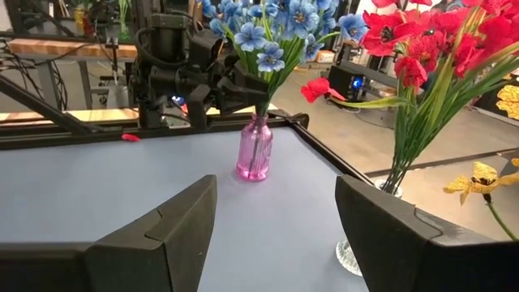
On which side, left or right, of the fingers is the red flower at (409, 70)? Return JSON.
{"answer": "right"}

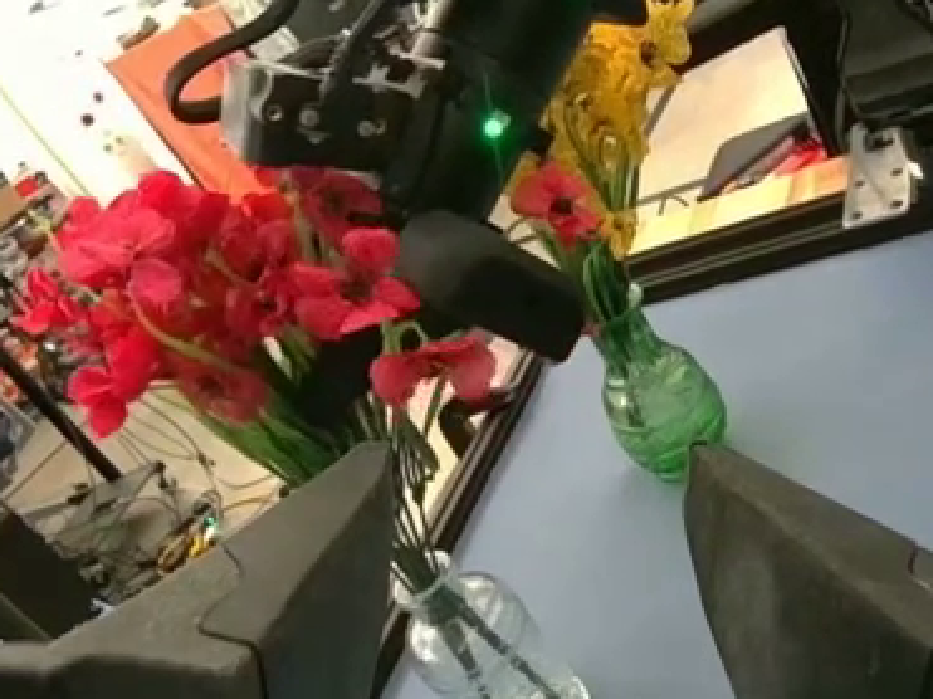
On which side, left or right, of the fingers is the red flower at (552, 197)? Return JSON.
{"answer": "right"}

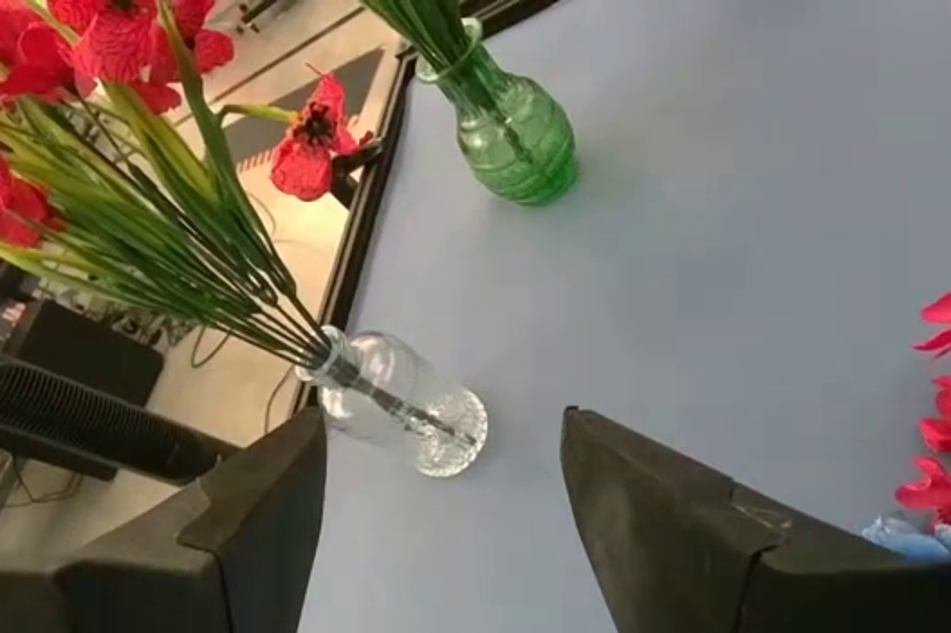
On which side, left or right, of the fingers is the red flower at (318, 137)? Return JSON.
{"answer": "left"}

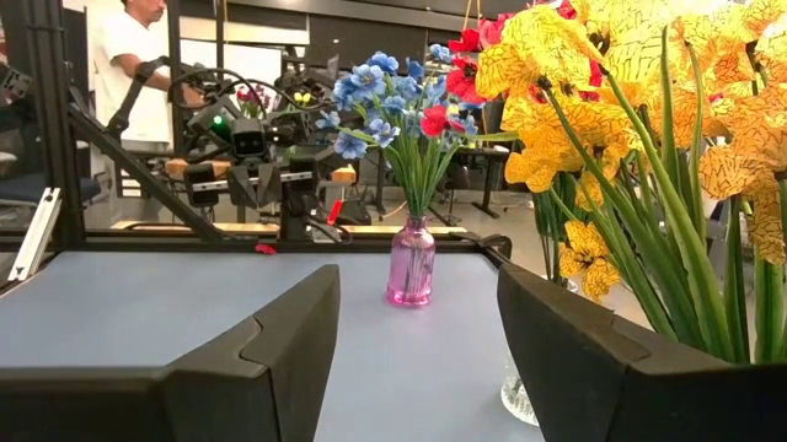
On which side, left or right, of the fingers is the red flower at (469, 44)? Return JSON.
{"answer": "right"}

